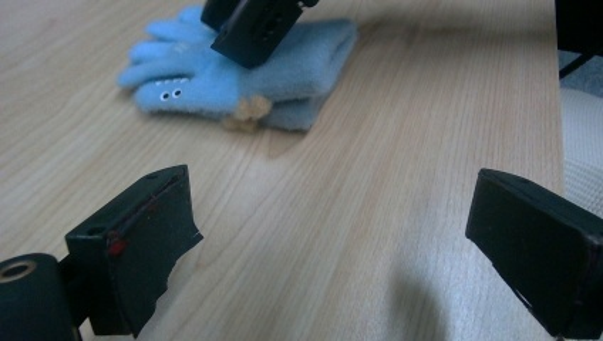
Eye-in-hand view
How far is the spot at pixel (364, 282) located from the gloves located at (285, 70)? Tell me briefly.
Approximately 9.9 centimeters.

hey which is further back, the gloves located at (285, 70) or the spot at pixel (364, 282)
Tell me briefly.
The gloves located at (285, 70) lies farther out.

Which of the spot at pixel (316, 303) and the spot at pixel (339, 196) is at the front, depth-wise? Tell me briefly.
The spot at pixel (316, 303) is nearer the lens.

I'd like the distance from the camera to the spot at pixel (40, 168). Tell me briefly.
Estimated at 15.0 centimeters.

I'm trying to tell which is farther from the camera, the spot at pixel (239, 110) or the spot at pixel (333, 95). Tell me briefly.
The farther one is the spot at pixel (333, 95).

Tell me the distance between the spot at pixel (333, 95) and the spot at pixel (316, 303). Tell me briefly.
11.3 centimeters

